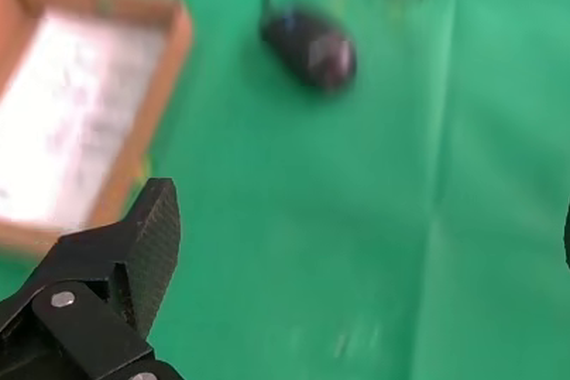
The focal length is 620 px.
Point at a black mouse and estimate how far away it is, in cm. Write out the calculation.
Position in the image: (302, 37)
Opposite edges: (281, 9), (346, 86)
Apparent size = sqrt((346 - 281)^2 + (86 - 9)^2) = 101 px
Physical size: about 8.4 cm
Distance = focal length * physical size / apparent size = 620 * 8.4 / 101 = 51.6 cm
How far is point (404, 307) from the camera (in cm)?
43.5
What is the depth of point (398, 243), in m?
0.452
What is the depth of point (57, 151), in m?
0.488
